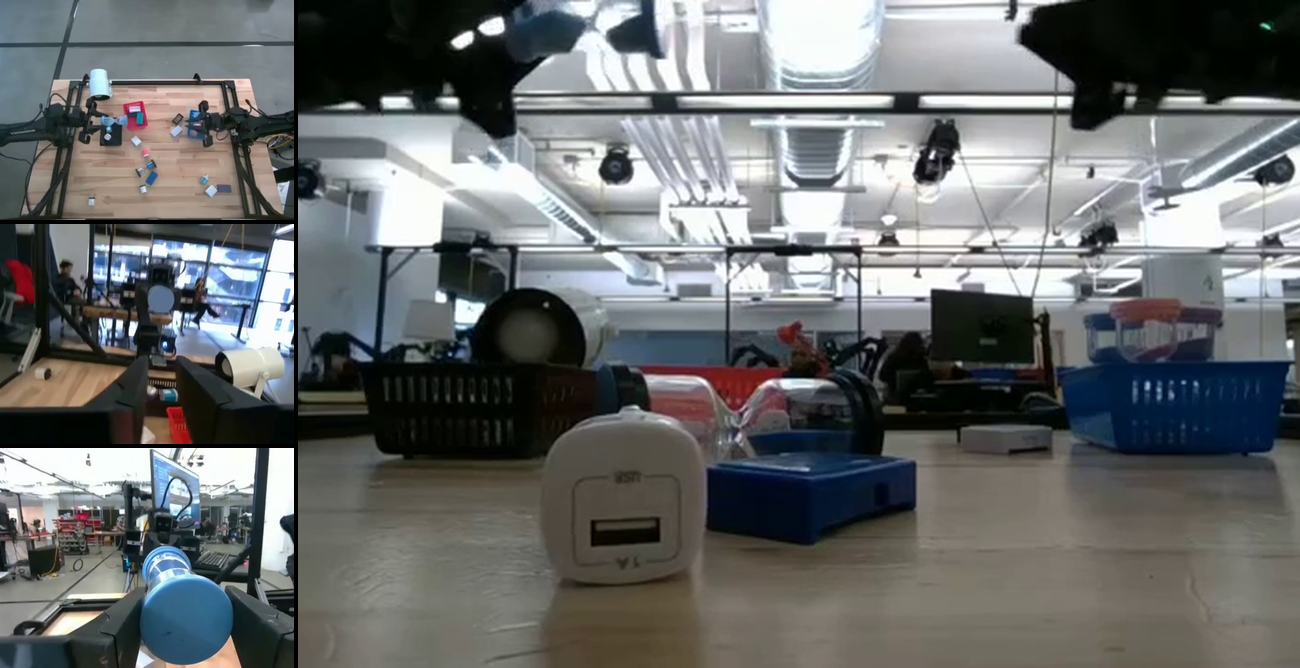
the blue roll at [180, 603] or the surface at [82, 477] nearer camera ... the blue roll at [180, 603]
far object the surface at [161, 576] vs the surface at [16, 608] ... the surface at [16, 608]
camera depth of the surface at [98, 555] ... 5.9 metres
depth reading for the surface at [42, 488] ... 5.0 metres
